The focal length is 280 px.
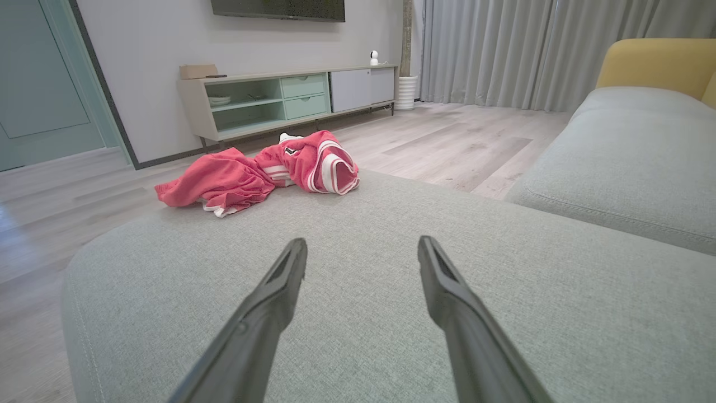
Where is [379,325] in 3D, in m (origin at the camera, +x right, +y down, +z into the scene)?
(0.016, 0.077, 0.209)

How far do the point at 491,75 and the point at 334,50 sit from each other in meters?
1.921

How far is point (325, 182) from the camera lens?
1.327 ft

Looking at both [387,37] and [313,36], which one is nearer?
[313,36]

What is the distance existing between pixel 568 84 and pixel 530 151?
1823 mm

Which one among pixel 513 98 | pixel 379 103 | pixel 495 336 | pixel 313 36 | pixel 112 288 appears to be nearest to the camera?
pixel 495 336

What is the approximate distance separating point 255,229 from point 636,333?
369 millimetres

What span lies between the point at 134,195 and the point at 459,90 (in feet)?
11.990

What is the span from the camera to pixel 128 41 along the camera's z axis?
156.5 cm

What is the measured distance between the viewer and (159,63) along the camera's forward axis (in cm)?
170.8

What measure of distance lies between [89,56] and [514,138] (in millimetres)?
2741

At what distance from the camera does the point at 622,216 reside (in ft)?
1.388

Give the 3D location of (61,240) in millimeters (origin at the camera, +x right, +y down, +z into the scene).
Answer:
(-1224, 68, 1080)

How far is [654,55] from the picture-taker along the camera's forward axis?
1733 mm

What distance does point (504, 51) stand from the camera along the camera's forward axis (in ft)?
10.032

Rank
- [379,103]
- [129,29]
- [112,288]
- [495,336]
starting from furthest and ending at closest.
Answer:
[379,103] → [129,29] → [112,288] → [495,336]

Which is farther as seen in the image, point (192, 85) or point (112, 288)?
point (192, 85)

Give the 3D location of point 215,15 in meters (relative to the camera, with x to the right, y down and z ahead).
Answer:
(-0.980, -1.435, 1.834)

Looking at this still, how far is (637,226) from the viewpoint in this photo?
0.409 m

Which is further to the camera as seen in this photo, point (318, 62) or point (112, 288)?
point (318, 62)

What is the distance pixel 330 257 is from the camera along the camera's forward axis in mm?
283

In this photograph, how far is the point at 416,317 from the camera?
0.694ft

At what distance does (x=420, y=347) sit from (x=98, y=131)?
327.5 cm
